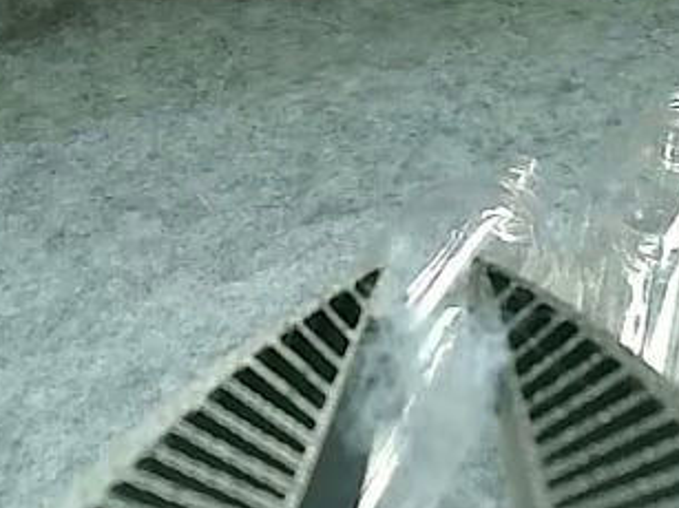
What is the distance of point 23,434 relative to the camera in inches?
9.23

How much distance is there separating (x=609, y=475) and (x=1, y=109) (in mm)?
266

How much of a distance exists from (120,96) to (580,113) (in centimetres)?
14.3

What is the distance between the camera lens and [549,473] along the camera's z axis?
0.096m

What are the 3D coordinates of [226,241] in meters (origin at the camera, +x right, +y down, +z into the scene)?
(-0.030, -0.003, 0.270)

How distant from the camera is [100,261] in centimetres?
26.9

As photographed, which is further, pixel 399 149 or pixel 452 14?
pixel 452 14

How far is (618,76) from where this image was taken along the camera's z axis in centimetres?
30.5

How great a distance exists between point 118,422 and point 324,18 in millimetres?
164

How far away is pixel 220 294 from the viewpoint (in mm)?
257

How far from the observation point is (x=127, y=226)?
27.7cm

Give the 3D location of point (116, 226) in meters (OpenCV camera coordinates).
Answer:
(-0.060, -0.008, 0.277)

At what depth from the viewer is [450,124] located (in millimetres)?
295

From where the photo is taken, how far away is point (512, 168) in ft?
0.918

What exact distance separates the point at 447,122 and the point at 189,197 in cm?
7.9

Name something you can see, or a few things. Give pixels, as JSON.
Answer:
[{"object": "clear bottle", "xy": [461, 230]}]

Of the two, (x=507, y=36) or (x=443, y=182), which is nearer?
(x=443, y=182)

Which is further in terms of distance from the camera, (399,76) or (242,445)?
(399,76)
